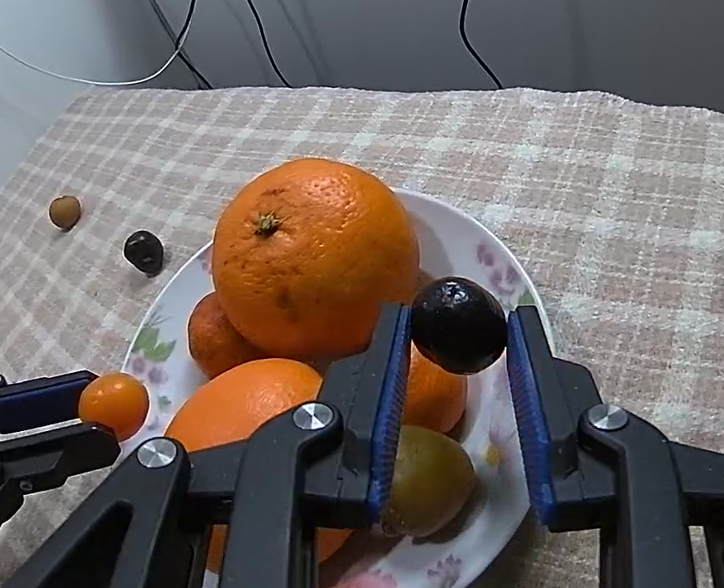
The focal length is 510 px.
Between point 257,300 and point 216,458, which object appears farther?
point 257,300

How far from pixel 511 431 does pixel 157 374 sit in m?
0.150

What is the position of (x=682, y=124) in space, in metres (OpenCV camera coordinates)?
(0.155, -0.078, 0.202)

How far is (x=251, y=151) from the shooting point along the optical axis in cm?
31.7

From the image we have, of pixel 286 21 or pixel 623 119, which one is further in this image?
pixel 286 21

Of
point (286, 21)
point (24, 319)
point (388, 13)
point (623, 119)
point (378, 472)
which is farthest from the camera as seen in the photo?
point (286, 21)

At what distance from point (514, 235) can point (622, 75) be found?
0.253 metres

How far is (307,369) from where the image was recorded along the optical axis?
0.504ft

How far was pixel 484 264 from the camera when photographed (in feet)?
0.578

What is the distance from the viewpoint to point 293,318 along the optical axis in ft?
0.518

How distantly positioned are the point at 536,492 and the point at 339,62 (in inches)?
20.46

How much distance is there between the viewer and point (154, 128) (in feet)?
1.256

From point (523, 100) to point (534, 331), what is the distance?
0.628 ft

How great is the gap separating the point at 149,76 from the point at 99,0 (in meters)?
0.133

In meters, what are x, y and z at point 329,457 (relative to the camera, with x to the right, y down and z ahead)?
(-0.006, 0.027, 0.081)

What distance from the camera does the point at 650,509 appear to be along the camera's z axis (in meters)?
0.059

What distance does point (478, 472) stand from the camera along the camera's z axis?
0.480 ft

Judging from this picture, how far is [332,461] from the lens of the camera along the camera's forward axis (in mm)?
81

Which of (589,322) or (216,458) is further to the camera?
(589,322)

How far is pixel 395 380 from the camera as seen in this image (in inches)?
3.81

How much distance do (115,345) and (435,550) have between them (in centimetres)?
21.5

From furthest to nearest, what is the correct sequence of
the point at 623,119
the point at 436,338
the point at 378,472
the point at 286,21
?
1. the point at 286,21
2. the point at 623,119
3. the point at 436,338
4. the point at 378,472

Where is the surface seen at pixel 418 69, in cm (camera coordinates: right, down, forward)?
(5.2, -21.9, 46.5)
